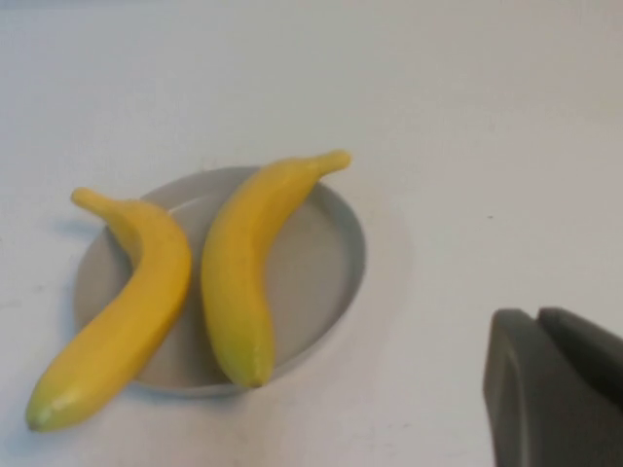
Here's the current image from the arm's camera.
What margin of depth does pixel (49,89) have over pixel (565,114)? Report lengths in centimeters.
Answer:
Pixel (49,89) is 8.6 centimetres farther back.
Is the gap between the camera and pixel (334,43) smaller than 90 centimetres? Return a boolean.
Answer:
True
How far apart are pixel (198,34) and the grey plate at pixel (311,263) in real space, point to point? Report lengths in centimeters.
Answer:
About 38.6 centimetres, straight-line.
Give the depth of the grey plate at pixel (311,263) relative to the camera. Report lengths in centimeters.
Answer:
About 40.7 centimetres.
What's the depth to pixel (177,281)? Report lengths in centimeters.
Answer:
It's roughly 35.7 centimetres from the lens.
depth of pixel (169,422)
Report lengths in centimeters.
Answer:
About 33.0 centimetres from the camera.
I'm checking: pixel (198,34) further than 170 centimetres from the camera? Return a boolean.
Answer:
False
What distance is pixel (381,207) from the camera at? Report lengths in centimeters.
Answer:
Close to 44.4 centimetres.
